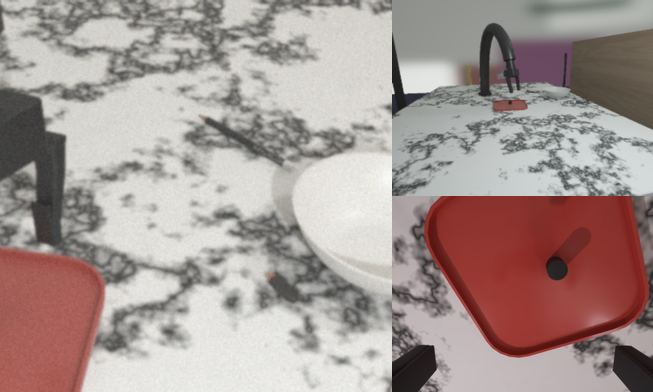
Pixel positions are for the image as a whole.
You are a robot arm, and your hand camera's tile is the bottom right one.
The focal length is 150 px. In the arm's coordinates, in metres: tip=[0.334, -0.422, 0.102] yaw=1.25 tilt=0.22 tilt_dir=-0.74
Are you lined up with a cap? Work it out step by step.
Cap: at (556, 268)
Going straight down, the gripper lands at: (530, 302)
Gap right in the image ~ 0.022 m
Gap up in the image ~ 0.042 m
Image right, in the arm's axes = (cos(yaw), sin(yaw)) = (cos(1.25), sin(1.25)) = (0.315, 0.949)
Image up, in the arm's axes = (-sin(yaw), cos(yaw)) = (-0.949, 0.315)
Move = gap right * image right + gap up * image up = 0.022 * (0.315, 0.949) + 0.042 * (-0.949, 0.315) = (-0.033, 0.034) m
Target = tip + move = (0.334, -0.422) + (-0.033, 0.034) = (0.301, -0.388) m
Distance to move = sqrt((-0.033)**2 + 0.034**2) = 0.047 m
Lined up (within 0.02 m)? 0.047 >= 0.02, so no
